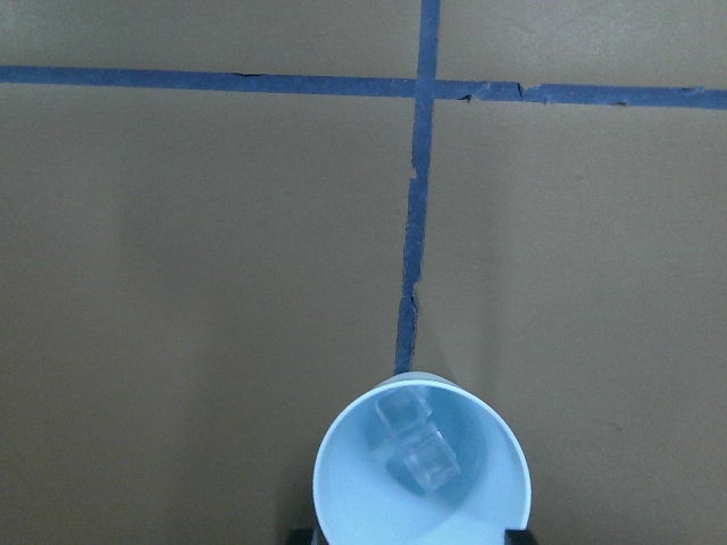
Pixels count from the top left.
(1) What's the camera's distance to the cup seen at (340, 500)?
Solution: 20.9 cm
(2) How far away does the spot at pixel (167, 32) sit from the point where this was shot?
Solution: 28.6 cm
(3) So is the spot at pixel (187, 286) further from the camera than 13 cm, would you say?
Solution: yes
